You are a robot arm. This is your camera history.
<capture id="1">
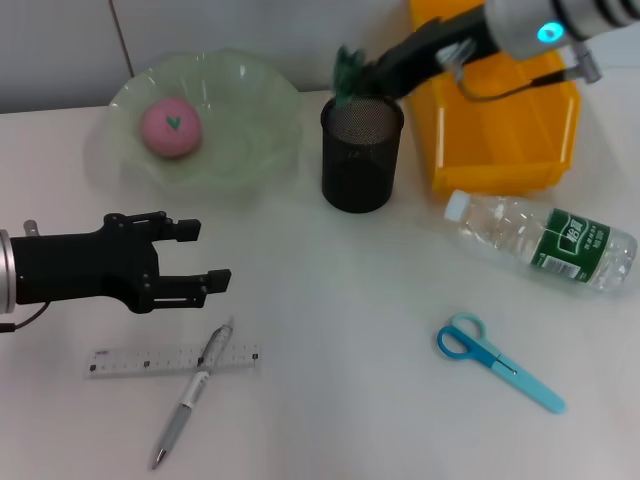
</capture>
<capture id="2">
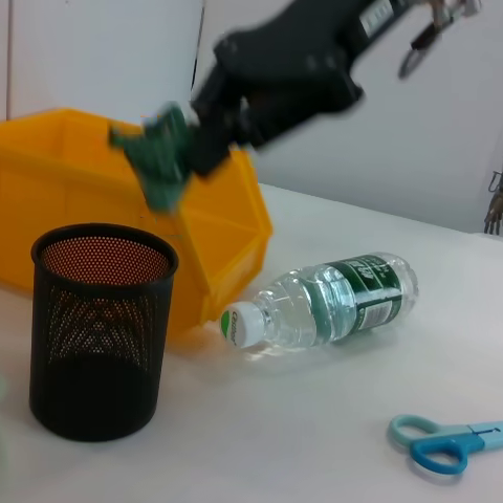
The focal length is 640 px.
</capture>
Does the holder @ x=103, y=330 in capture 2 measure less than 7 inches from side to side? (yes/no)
Yes.

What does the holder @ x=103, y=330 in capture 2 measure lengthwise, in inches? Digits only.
5.1

